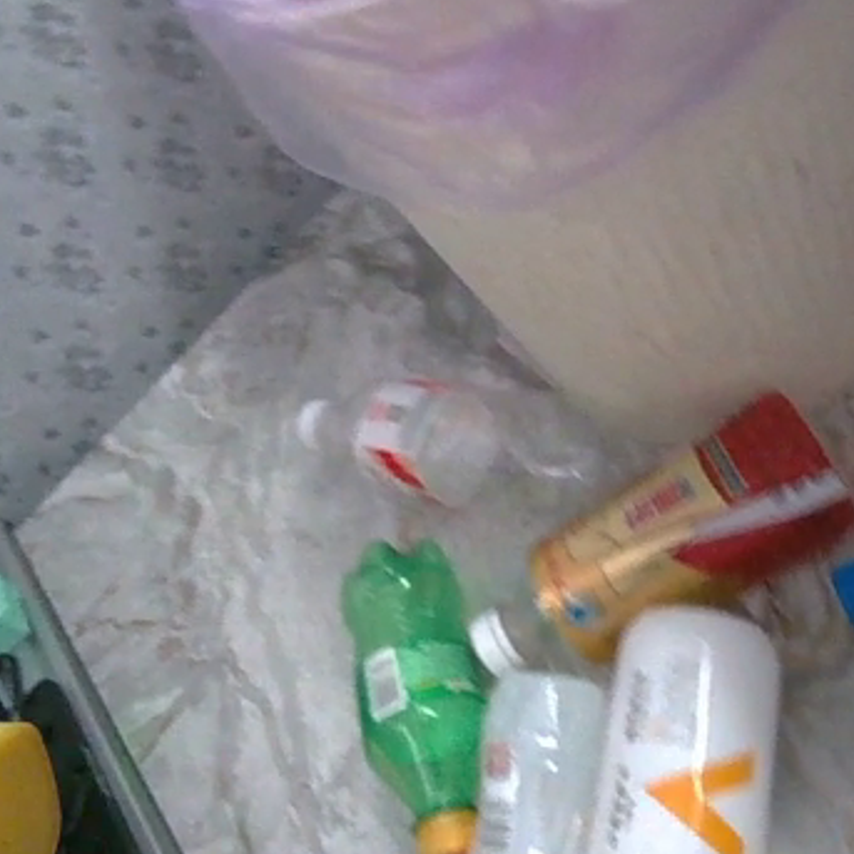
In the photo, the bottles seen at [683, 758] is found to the right of the gripper.
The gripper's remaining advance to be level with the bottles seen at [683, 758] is 0.198 meters.
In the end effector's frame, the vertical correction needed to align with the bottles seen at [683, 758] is 0.201 meters down.
